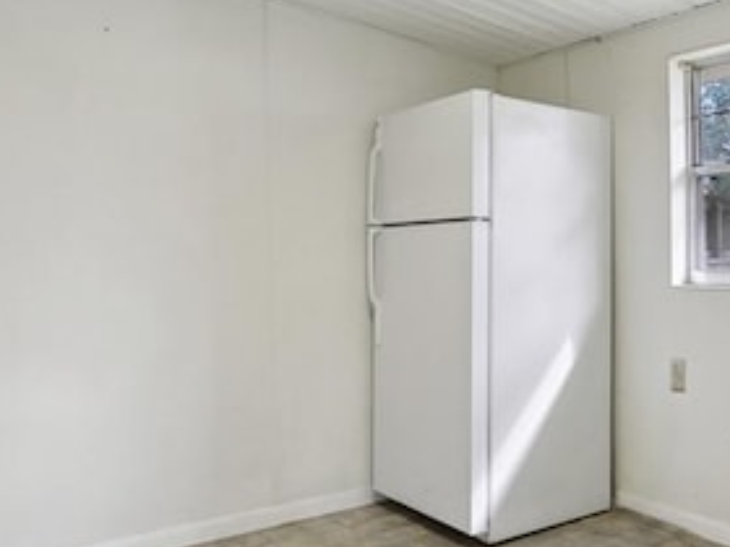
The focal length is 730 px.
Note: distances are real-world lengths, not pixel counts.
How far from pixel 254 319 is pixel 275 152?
30.3 inches

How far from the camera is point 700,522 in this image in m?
3.05

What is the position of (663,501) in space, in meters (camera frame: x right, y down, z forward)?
(1.39, 1.06, 3.24)

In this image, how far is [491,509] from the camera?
10.1ft

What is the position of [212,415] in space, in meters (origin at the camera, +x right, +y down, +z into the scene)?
(-0.63, 0.61, 3.36)

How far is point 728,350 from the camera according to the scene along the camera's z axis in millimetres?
2915

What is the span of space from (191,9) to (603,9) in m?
1.80

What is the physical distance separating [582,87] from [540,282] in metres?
1.14

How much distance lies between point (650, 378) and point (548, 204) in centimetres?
96

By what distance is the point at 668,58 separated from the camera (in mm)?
3166

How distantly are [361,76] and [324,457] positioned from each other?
73.9 inches

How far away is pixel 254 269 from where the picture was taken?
345 centimetres

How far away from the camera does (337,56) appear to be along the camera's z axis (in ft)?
11.9

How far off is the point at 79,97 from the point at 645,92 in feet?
7.97

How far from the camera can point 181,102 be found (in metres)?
3.27

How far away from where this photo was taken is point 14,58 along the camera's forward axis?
2.96 metres

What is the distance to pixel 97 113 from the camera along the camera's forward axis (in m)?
3.11

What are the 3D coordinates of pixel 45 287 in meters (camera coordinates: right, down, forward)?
(-1.17, 0.05, 3.03)
